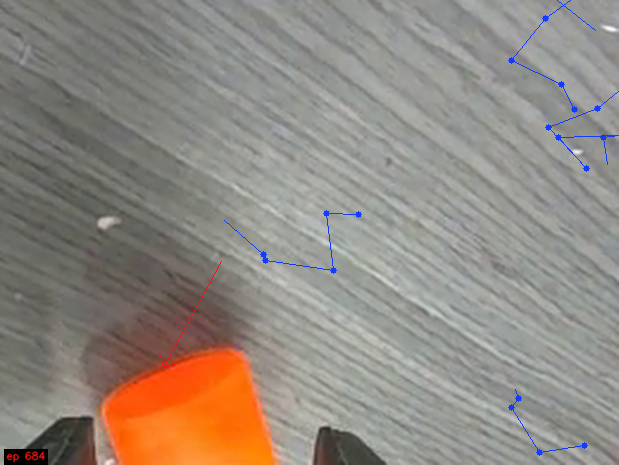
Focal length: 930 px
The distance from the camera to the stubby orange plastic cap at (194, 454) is 152 millimetres.
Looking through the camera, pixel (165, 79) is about 145 millimetres away.
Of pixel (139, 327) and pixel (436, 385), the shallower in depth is pixel (139, 327).
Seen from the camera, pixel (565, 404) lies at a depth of 202 millimetres.
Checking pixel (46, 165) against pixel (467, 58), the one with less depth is pixel (46, 165).
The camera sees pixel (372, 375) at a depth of 179 millimetres.
